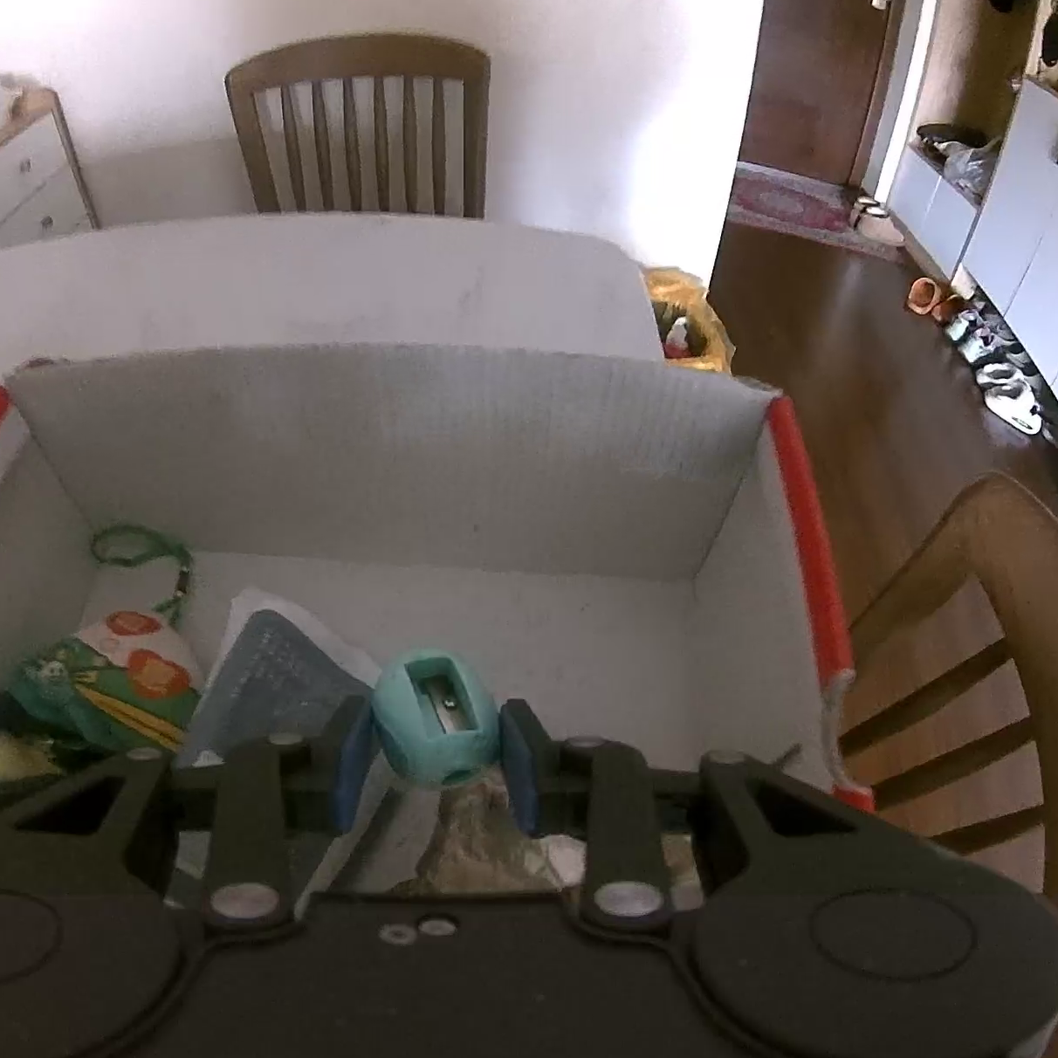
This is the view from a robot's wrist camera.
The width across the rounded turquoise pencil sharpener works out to 2.5 cm.
